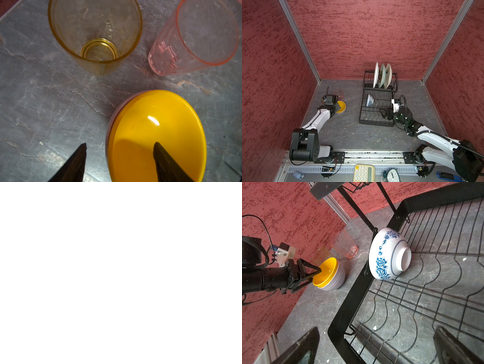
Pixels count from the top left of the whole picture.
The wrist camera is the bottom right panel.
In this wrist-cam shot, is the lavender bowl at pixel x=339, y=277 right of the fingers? No.
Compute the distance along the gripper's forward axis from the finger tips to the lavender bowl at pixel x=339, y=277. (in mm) 288
